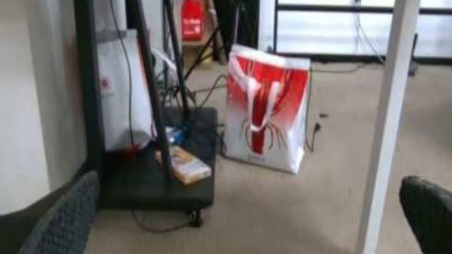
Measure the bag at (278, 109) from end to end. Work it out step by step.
Actual span ~ 29.4 cm
Edge pixels: (226, 106), (307, 112)
Span in the image = sqrt((307 - 226)**2 + (112 - 106)**2) = 81 px
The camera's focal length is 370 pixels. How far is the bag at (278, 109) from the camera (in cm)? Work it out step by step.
Distance = focal length * actual span / span in the image = 370 * 29.4 / 81 = 134.3 cm
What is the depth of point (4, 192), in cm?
97.1
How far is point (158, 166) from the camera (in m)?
1.168
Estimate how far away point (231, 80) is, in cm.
134.9
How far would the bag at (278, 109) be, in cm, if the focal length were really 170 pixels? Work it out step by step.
Distance = focal length * actual span / span in the image = 170 * 29.4 / 81 = 61.7 cm
